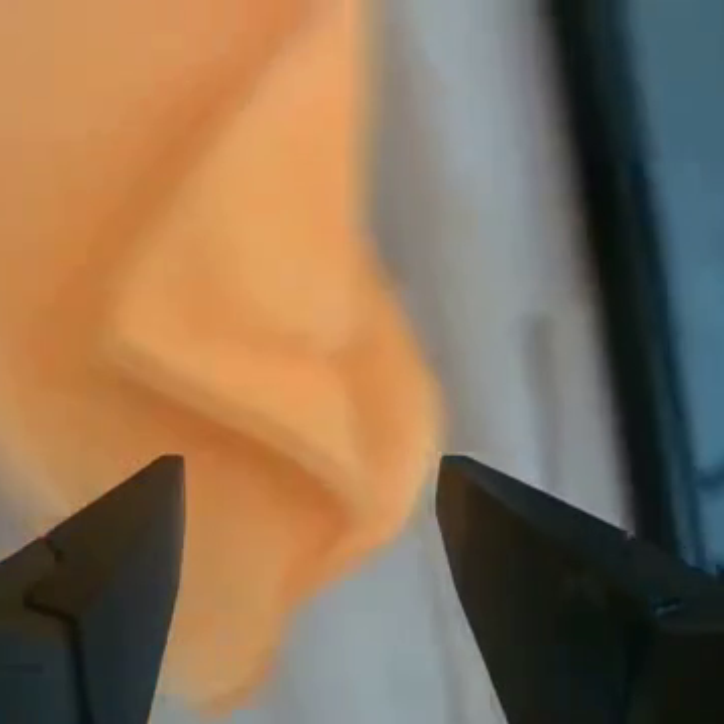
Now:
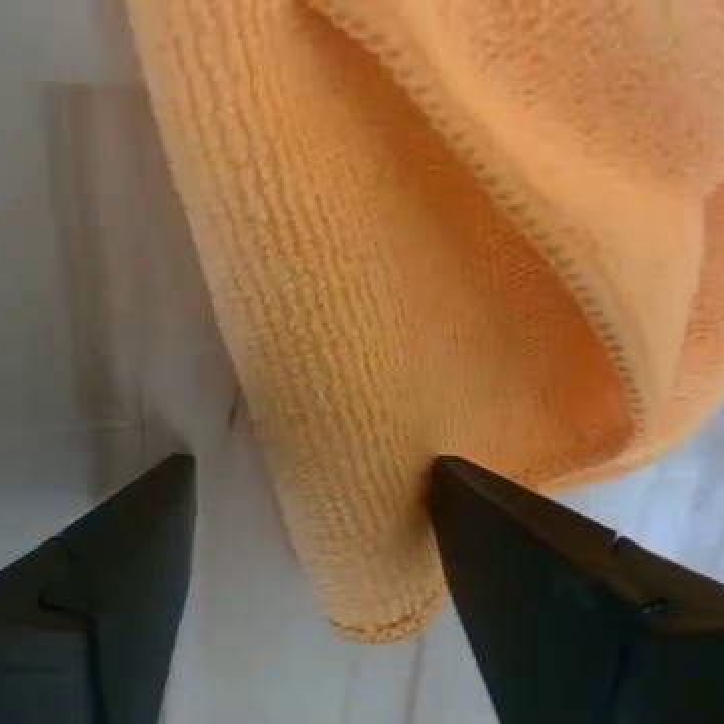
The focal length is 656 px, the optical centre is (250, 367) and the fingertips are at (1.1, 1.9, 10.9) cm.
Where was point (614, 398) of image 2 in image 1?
[332, 514]
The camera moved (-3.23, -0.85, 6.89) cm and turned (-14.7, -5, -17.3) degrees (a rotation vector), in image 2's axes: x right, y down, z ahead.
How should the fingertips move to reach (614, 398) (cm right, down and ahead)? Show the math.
In image 1: (332, 514)
Lens distortion: small
Corrected for the turn = (332, 514) rotated by (14.7, 5, 17.3) degrees = (365, 372)
Shift in x = 365 - 614 = -249 px
Pixels from centre = 365 - 250 = 115 px
Depth = (focal length × move right - pixels from centre × move ahead) / shift = (656 × (-3.23) - 115 × 6.89) / (-249) = (-2118.88 - 792.35) / (-249) = -2911.23 / (-249) = 11.7 cm
Right of the camera = (x - centre x) × depth / focal length = (614 - 250) × 11.7 / 656 = 6.5 cm
Down from the camera = (y - centre y) × depth / focal length = (398 - 367) × 11.7 / 656 = 0.6 cm
Offset = (right, down, depth) - fingertips = (6.5, 0.6, 11.7) - (1.1, 1.9, 10.9) = (5.4, -1.3, 0.8) cm
Between the fingers? no
